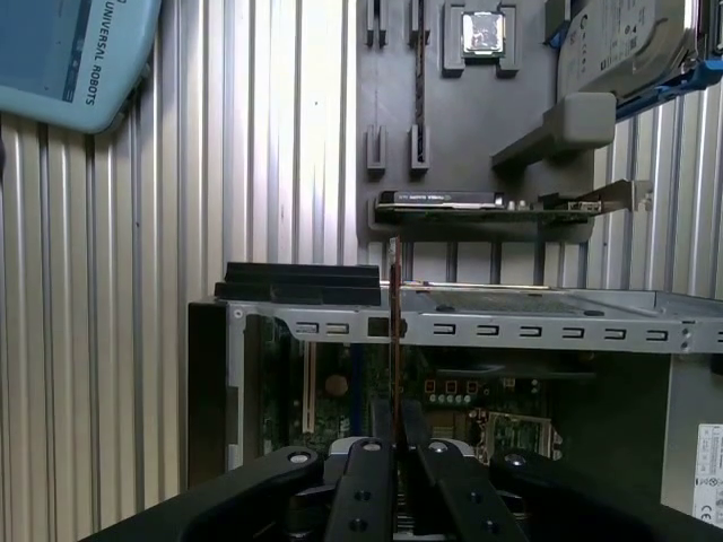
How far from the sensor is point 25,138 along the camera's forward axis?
381mm

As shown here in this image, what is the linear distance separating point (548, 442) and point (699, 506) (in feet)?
0.408

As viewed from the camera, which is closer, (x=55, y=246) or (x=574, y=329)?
(x=574, y=329)

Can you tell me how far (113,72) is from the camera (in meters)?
0.341

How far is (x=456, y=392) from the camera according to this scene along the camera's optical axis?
38.6cm

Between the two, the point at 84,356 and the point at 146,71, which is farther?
the point at 84,356

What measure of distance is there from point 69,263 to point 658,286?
0.527m

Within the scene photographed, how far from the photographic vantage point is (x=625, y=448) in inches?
11.15

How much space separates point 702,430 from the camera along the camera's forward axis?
9.70 inches

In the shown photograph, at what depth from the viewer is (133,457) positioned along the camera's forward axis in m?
0.398

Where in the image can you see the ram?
(395, 323)

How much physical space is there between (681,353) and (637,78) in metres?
0.169

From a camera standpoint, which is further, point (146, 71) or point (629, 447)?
point (146, 71)

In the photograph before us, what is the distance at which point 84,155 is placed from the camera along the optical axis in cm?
38.2

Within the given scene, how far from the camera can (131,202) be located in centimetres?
38.5

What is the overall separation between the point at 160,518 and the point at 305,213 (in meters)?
0.319

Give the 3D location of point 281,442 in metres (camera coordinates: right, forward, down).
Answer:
(-0.068, 0.378, 0.141)

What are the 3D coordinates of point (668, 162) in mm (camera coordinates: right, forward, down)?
(273, 394, -102)
